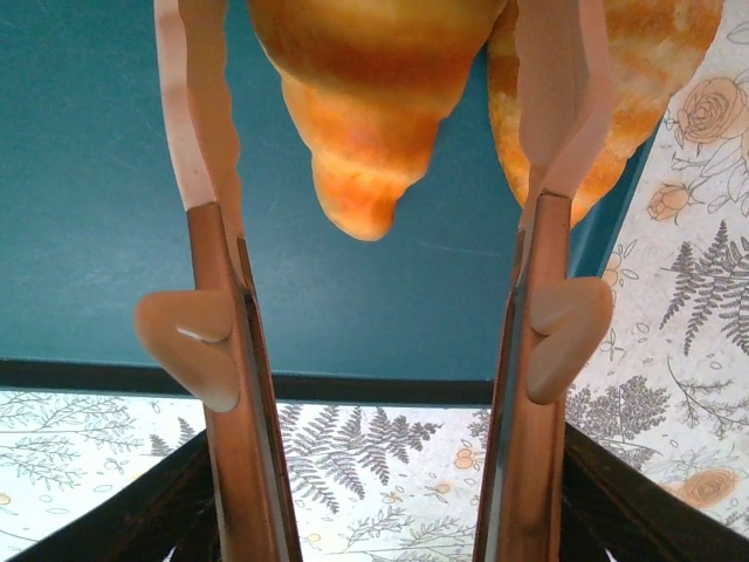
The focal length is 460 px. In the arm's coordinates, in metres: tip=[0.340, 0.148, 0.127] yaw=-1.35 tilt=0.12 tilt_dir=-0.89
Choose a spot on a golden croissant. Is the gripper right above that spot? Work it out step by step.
Golden croissant: at (659, 38)
Where the gripper would land: (355, 254)
Gap right in the picture ~ 0.085 m
Gap up in the picture ~ 0.079 m
Picture right, in the arm's axes = (cos(yaw), sin(yaw)) = (cos(-1.35), sin(-1.35)) = (0.219, -0.976)
Picture up, in the arm's axes = (-sin(yaw), cos(yaw)) = (0.976, 0.219)
Move = gap right * picture right + gap up * picture up = 0.085 * (0.219, -0.976) + 0.079 * (0.976, 0.219) = (0.096, -0.066) m
Target = tip + move = (0.340, 0.148) + (0.096, -0.066) = (0.436, 0.082) m
Distance to move = sqrt(0.096**2 + (-0.066)**2) = 0.116 m
Lined up (within 0.02 m)? 0.116 >= 0.02, so no
